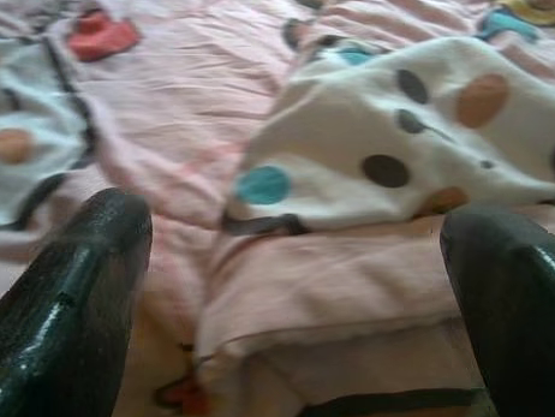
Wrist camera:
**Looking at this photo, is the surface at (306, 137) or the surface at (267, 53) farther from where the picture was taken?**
the surface at (267, 53)

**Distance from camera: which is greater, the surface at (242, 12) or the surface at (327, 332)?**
the surface at (242, 12)

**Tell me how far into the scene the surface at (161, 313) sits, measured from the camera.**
0.255 m

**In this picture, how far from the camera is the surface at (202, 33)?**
0.401 m

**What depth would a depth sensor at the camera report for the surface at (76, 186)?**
0.288 m

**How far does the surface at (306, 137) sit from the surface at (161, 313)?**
0.121 m

